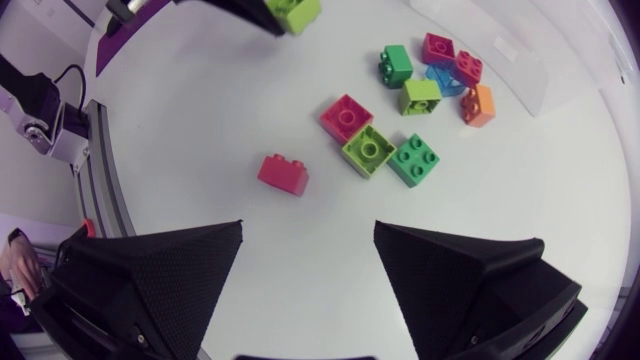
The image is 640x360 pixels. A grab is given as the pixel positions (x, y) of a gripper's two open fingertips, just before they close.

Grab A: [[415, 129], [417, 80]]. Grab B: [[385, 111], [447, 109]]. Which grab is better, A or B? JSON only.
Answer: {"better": "B", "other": "blocked"}

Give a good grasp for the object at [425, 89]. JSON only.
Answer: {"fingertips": [[386, 105], [444, 108]]}

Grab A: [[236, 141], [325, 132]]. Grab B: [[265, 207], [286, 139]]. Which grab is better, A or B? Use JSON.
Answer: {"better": "B", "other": "misses"}

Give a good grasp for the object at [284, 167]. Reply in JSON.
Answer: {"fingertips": [[278, 203], [298, 151]]}

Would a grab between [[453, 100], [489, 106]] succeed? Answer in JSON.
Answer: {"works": true}

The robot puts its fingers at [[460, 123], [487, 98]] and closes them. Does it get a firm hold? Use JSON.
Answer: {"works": true}

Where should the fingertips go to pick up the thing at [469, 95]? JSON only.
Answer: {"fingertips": [[445, 107], [498, 114]]}

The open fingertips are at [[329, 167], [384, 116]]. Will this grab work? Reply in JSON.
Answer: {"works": true}

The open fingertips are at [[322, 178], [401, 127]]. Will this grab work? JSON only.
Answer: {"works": true}

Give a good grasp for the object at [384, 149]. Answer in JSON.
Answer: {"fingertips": [[344, 178], [387, 133]]}

